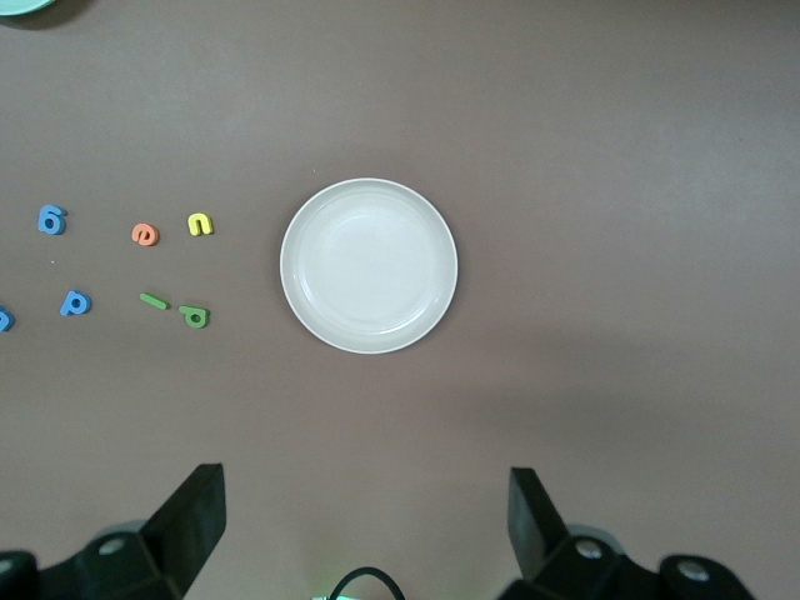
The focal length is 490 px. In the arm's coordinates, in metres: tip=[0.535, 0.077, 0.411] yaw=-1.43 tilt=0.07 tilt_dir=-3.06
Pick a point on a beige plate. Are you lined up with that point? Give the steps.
Beige plate: pixel (368, 265)
Spot straight below the gripper: (391, 287)
Offset right in the image ≈ -0.027 m
Offset up in the image ≈ 0.025 m
Image right, in the arm's axes = (cos(yaw), sin(yaw)) = (cos(-1.43), sin(-1.43)) = (0.140, -0.990)
Image up, in the arm's axes = (-sin(yaw), cos(yaw)) = (0.990, 0.140)
Move = offset right × image right + offset up × image up = -0.027 × (0.140, -0.990) + 0.025 × (0.990, 0.140) = (0.021, 0.030) m
Target = tip + move = (0.535, 0.077) + (0.021, 0.030) = (0.556, 0.107) m
Distance to move = √(0.021² + 0.030²) = 0.037 m
Lined up (within 0.02 m)? 0.037 ≥ 0.02, so no
